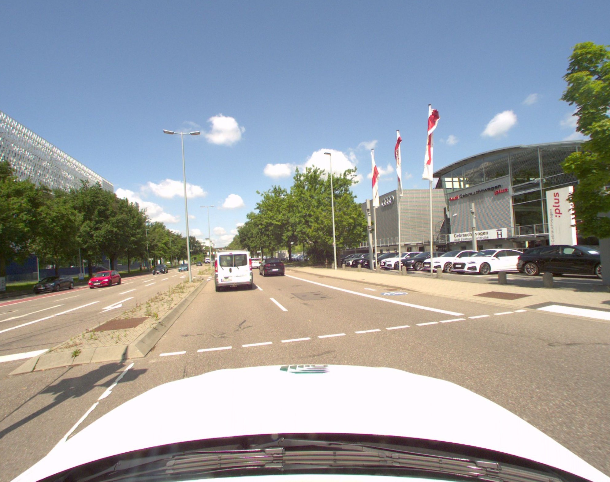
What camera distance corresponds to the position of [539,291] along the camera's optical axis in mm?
8945

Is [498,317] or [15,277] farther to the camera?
[15,277]

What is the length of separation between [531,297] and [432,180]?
8.04 m

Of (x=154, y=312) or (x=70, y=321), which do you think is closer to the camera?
(x=154, y=312)

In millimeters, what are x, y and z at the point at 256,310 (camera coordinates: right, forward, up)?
(-1441, 8707, -2029)

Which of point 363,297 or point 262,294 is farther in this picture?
point 262,294

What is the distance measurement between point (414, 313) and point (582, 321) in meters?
3.05

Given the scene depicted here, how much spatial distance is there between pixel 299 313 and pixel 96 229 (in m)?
52.8

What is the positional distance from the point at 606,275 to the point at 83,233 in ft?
166

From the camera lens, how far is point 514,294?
8.79 meters

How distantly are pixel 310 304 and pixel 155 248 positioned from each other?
7955 cm

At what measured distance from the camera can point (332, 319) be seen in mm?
6896

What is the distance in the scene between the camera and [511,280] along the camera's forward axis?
12.2 m

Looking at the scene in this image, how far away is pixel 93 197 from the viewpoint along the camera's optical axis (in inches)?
1900

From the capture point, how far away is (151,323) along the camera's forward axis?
654cm

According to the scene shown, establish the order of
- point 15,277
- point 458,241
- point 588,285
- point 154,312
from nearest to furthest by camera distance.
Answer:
1. point 154,312
2. point 588,285
3. point 458,241
4. point 15,277

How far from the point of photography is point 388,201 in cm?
5375

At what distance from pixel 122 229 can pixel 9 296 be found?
25507 mm

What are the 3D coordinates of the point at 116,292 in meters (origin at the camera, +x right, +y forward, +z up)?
(-12.26, 18.95, -3.33)

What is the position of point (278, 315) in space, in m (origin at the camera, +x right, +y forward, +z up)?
(-0.69, 7.70, -1.93)

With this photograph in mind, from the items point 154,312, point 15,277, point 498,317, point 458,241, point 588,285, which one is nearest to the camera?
point 498,317

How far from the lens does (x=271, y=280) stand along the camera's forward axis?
21.0 m

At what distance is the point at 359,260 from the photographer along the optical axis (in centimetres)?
2910
